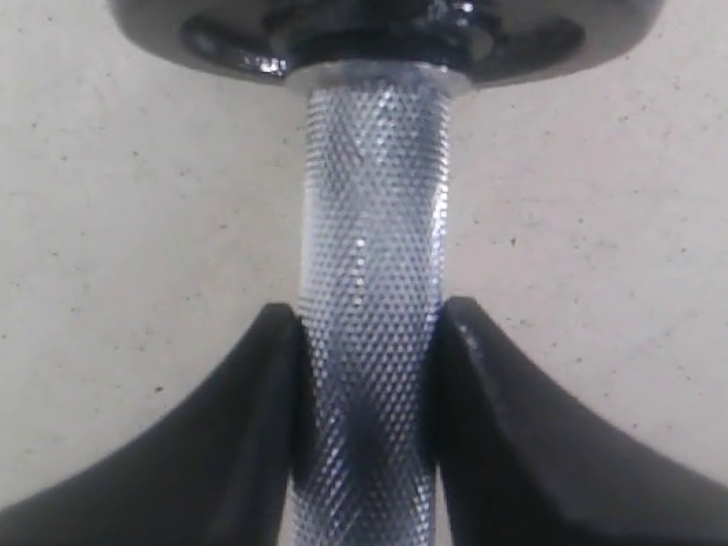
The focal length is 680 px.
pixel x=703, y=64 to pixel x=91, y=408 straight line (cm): 17.9
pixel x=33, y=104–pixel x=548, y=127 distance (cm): 13.3
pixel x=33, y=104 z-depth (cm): 17.3
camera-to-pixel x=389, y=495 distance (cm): 10.8
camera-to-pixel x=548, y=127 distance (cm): 17.5
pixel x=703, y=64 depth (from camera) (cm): 17.5
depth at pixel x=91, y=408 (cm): 17.3
